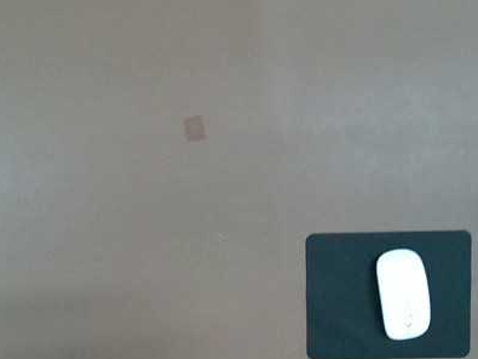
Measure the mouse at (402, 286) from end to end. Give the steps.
True size ≈ 11.1 cm
Opposite edges: (397, 248), (410, 338)
Size in pixels = √((410 - 397)² + (338 - 248)²) = 91 px
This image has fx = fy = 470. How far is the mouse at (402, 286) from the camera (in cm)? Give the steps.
Depth = focal length × true size / size in pixels = 470 × 11.1 / 91 = 57.3 cm
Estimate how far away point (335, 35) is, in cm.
56.5
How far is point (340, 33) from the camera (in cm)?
56.4
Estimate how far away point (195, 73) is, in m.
0.574
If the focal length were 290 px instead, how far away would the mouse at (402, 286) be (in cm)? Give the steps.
Depth = focal length × true size / size in pixels = 290 × 11.1 / 91 = 35.4 cm
